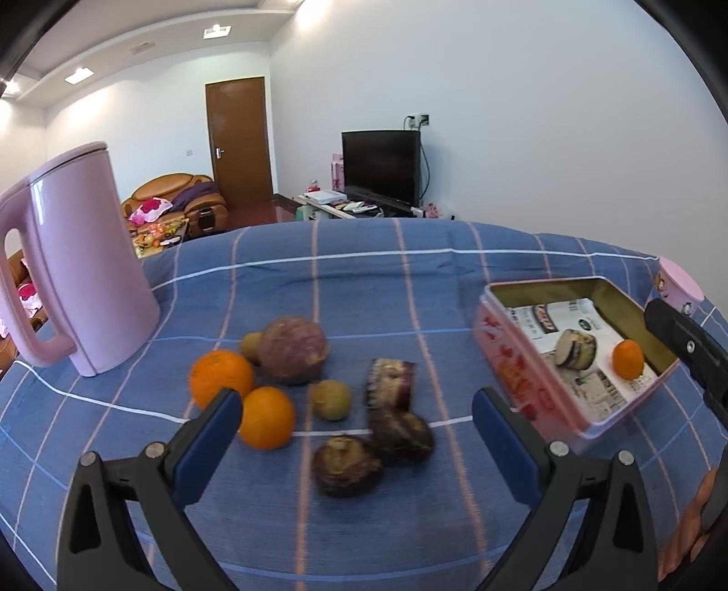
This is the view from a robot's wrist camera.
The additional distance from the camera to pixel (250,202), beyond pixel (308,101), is 5.1 ft.
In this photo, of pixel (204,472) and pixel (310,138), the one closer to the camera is pixel (204,472).
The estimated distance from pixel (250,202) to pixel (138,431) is 14.3 ft.
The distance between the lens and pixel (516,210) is 3.5 ft.
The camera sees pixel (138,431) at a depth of 0.5 ft.
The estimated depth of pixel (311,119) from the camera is 7.8 ft.
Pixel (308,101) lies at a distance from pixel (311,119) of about 0.8 ft.
